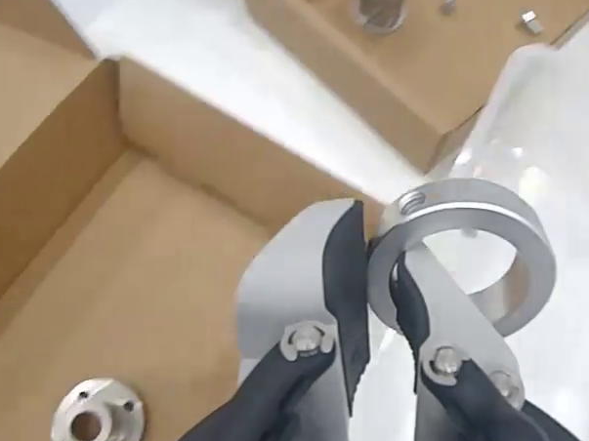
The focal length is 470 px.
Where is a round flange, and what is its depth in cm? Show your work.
Pixel: (100, 420)
Edges: (52, 425), (144, 425)
Size in the image = 144 − 52 = 92 px
Physical size ≈ 5.6 cm
Distance from the camera = focal length × physical size / size in the image = 470 × 5.6 / 92 = 28.6 cm
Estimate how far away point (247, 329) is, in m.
0.10
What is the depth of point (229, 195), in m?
0.34
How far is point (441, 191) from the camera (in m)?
0.13
